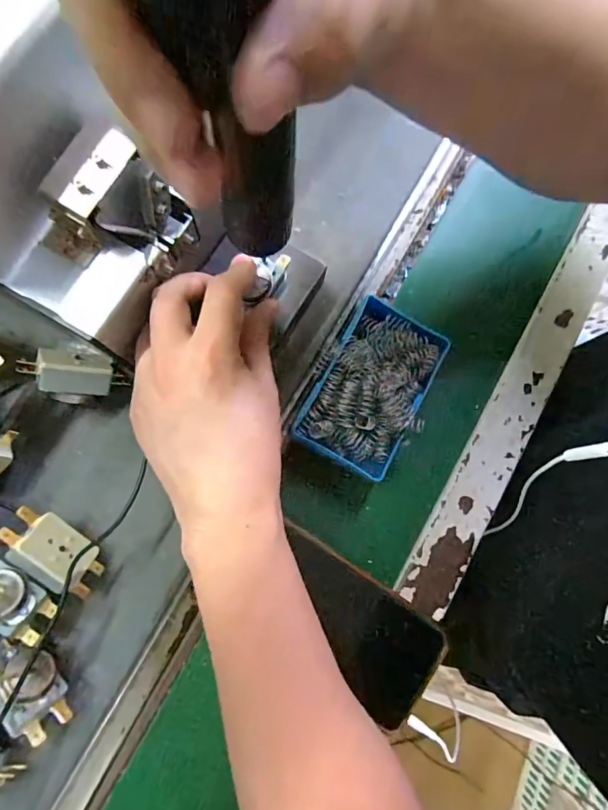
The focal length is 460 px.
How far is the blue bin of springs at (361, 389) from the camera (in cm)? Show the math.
Edge pixels: (408, 318), (332, 461)
Actual size ≈ 11.6 cm
Size in the image = √((408 - 332)² + (461 - 318)²) = 162 px
Depth = focal length × actual size / size in the image = 460 × 11.6 / 162 = 32.9 cm
